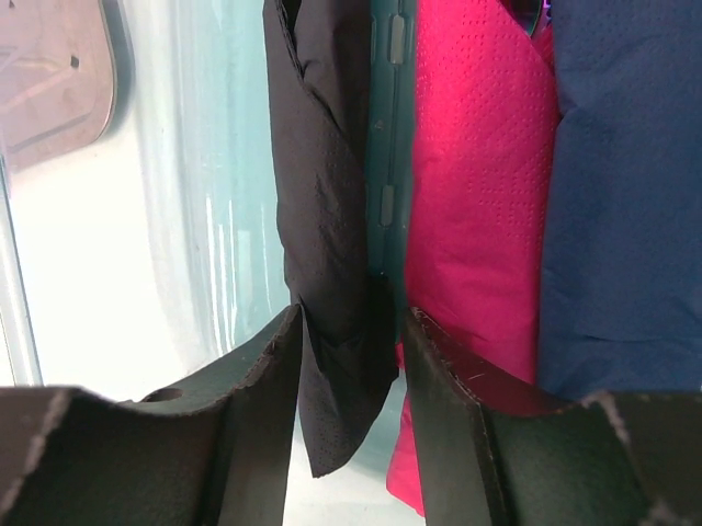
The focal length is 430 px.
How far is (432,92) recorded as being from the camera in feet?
0.372

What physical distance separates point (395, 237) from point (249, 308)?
0.089 m

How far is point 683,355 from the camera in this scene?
10.3 cm

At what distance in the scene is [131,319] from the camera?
9.93 inches

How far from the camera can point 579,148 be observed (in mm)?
99

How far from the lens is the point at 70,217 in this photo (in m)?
0.258

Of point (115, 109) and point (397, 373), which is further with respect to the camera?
point (115, 109)

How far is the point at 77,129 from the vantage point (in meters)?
0.229

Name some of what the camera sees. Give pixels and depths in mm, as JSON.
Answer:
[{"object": "pink roll", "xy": [473, 219], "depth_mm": 116}, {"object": "black paper napkin", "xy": [324, 219], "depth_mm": 130}]

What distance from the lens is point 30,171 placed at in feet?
0.878

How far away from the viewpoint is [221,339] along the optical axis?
0.718 ft

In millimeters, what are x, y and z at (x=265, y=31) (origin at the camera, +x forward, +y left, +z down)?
(127, 27, -70)

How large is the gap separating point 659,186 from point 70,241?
29.8cm

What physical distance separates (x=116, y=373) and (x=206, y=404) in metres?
0.249

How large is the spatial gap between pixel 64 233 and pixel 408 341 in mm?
244

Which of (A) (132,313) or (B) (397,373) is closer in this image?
(B) (397,373)

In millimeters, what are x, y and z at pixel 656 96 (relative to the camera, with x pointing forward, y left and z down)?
(92, -65, -37)

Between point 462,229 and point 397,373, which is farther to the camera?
point 397,373
